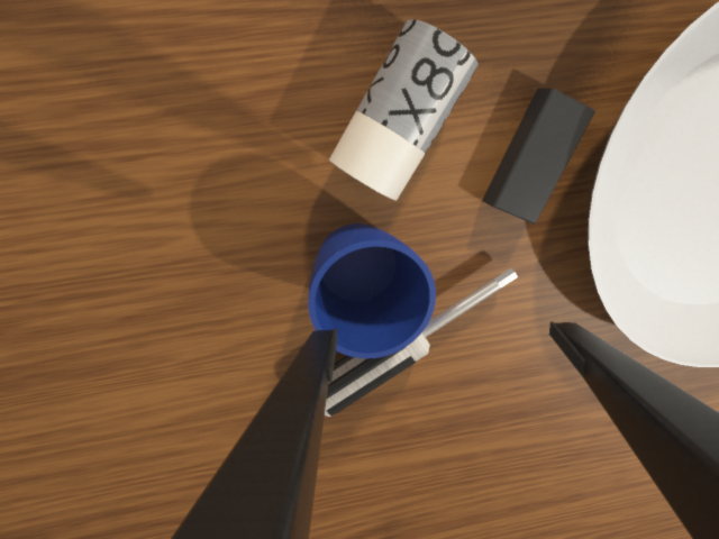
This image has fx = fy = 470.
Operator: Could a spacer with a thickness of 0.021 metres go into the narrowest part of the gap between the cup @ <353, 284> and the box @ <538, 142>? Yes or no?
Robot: Yes.
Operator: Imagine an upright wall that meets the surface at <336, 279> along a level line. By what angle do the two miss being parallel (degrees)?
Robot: 90
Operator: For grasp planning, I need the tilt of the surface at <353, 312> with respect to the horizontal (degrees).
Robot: 81
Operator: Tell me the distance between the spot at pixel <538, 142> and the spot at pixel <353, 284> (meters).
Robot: 0.105
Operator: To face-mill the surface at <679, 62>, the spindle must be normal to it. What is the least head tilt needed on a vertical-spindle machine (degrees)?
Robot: 34
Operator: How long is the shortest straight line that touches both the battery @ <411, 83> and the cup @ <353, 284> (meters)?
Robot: 0.014
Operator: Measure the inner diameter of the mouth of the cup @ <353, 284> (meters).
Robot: 0.046
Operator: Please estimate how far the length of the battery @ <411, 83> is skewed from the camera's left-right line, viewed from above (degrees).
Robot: 59
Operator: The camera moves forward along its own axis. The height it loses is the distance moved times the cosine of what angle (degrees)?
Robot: 22
